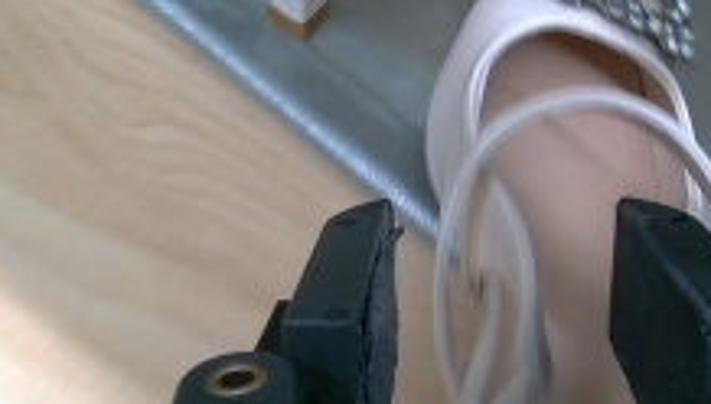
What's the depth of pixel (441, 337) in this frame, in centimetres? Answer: Approximately 20.2 cm
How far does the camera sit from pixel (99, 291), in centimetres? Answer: Approximately 20.4 cm
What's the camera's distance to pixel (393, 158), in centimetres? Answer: Approximately 22.1 cm
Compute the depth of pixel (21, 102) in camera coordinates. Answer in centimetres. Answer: Approximately 22.5 cm
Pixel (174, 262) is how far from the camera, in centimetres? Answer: Approximately 20.8 cm
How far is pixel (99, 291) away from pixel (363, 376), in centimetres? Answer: Approximately 14.8 cm
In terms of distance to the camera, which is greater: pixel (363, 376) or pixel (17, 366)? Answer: Pixel (17, 366)
